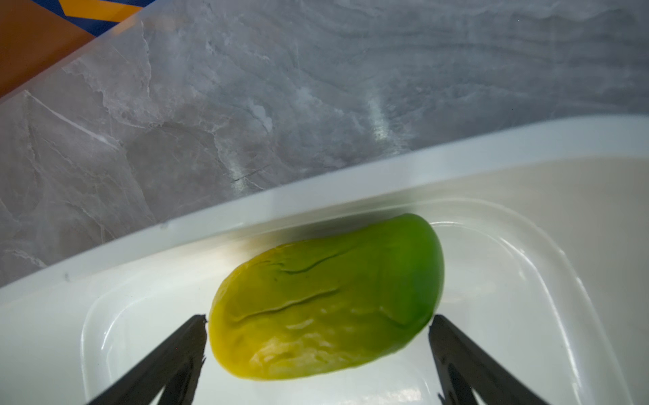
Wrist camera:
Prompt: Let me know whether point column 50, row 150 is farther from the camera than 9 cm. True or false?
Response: true

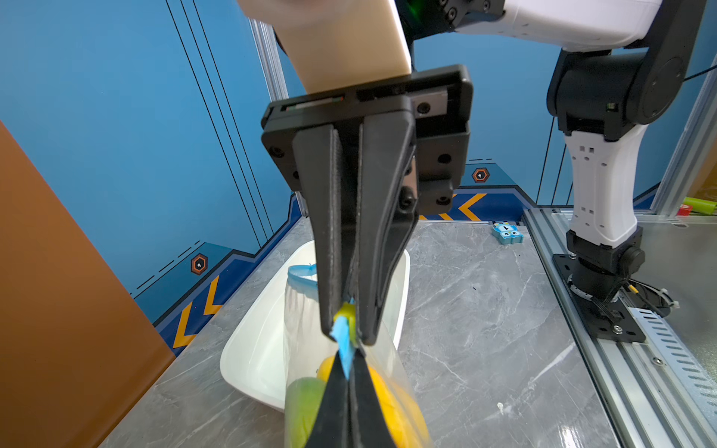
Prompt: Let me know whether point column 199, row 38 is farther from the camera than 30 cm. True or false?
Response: true

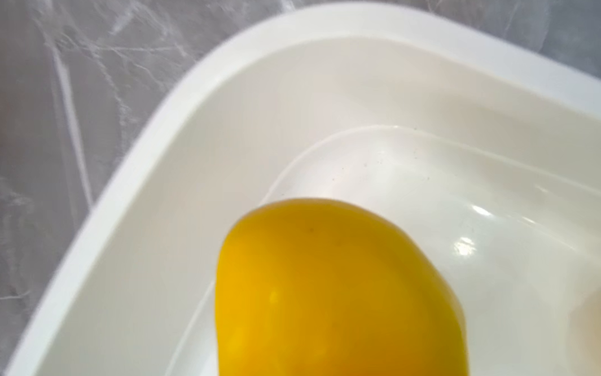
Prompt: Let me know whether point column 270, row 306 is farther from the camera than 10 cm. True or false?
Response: false

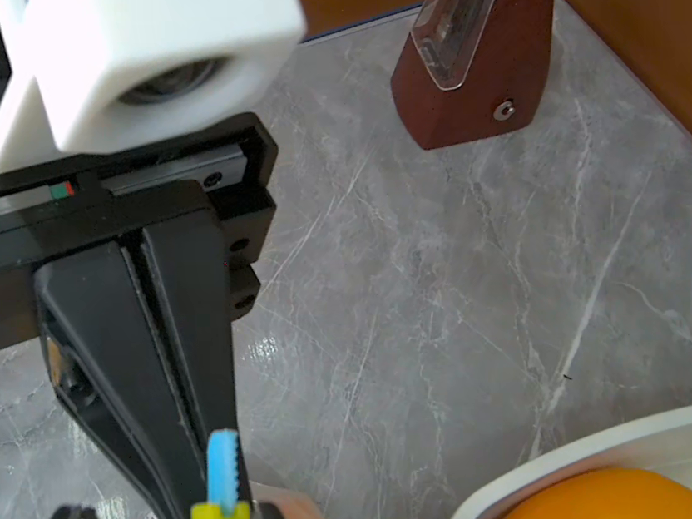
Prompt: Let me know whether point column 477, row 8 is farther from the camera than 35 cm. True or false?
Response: true

